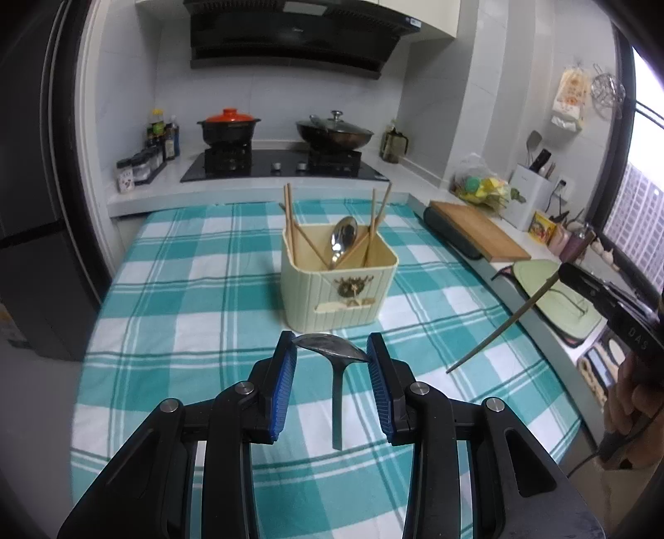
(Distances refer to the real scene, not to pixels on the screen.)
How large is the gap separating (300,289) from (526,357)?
0.48m

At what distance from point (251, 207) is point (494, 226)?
2.533 ft

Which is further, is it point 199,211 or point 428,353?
point 199,211

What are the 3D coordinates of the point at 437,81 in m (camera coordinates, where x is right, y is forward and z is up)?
(0.488, 0.844, 0.880)

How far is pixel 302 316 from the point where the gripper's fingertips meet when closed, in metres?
0.25

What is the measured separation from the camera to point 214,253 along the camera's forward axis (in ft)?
1.72

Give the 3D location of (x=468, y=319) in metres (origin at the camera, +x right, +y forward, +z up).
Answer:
(0.288, 0.472, -0.093)

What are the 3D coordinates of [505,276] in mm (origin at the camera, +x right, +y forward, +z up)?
(418, 507, -5)

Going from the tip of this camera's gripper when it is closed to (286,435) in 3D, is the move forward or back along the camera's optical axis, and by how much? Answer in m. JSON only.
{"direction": "forward", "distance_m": 0.137}

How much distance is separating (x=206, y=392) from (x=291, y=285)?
195 mm

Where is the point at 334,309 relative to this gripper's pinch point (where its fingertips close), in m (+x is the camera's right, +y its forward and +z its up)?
(0.007, 0.253, -0.018)

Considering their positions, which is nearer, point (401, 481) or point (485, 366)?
point (401, 481)

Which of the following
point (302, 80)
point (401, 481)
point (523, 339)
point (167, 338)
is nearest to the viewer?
point (401, 481)

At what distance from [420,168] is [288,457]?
3.955 feet

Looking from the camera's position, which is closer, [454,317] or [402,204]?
[454,317]

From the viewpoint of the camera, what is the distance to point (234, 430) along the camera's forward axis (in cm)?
5.8

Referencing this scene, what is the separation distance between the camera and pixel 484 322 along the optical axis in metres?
0.47

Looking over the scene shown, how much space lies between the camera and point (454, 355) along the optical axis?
0.40 metres

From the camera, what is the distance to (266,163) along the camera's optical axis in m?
0.90

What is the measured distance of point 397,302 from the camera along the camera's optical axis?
48.6 centimetres

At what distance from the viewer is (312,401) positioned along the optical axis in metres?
0.31

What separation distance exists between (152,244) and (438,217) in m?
0.80

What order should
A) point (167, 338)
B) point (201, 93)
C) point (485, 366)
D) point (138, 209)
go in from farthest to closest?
point (201, 93) > point (138, 209) > point (485, 366) > point (167, 338)

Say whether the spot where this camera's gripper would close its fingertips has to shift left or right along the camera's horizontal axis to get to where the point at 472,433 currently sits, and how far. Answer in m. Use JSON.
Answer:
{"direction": "right", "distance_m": 0.042}

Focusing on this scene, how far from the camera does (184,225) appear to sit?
0.60 meters

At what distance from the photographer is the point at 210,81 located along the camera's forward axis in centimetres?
83.8

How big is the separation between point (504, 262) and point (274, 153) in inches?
39.09
